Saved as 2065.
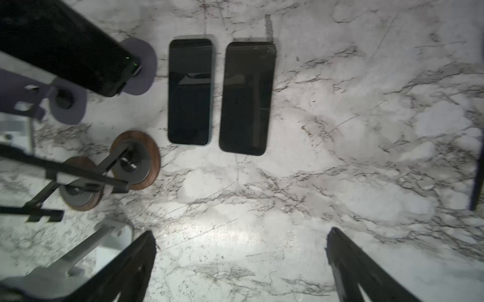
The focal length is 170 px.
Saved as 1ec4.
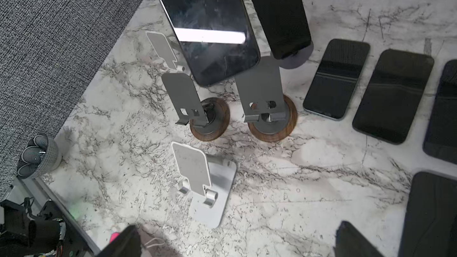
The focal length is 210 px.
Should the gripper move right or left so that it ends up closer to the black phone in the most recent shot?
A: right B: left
A
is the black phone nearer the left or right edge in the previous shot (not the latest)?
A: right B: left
B
